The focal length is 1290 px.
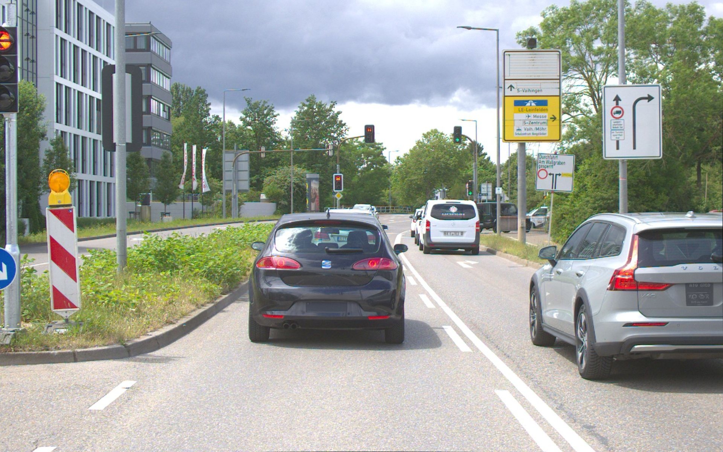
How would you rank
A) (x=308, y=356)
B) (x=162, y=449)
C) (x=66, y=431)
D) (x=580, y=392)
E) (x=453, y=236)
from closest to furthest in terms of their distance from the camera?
(x=162, y=449), (x=66, y=431), (x=580, y=392), (x=308, y=356), (x=453, y=236)

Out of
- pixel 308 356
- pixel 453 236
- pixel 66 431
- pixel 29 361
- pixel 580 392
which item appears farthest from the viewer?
pixel 453 236

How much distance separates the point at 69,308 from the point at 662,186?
56040 millimetres

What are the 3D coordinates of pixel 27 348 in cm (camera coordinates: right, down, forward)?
(-311, 118, 1208)

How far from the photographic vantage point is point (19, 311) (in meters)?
12.7

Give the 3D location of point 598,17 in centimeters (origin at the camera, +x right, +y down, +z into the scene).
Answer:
(1231, -1040, 6623)

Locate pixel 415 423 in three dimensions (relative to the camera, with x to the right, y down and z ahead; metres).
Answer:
(0.40, 1.42, 9.18)

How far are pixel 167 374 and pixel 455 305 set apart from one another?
30.3 feet

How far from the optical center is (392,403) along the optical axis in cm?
1012

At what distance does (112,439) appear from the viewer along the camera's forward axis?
8479mm

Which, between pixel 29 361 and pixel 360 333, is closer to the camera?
pixel 29 361

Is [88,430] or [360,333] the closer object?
[88,430]

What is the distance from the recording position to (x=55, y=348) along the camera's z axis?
39.8 ft

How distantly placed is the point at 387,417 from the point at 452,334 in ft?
21.1

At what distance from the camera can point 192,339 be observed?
14490 mm

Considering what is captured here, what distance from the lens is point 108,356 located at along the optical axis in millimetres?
12247

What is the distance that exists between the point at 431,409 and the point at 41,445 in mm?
3008

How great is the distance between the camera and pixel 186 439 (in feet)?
27.8

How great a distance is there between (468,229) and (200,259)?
23404mm

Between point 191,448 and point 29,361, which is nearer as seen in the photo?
point 191,448

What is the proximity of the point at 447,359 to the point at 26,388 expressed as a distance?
4351 mm

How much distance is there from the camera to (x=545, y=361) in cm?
1306

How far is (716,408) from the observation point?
9.91 metres
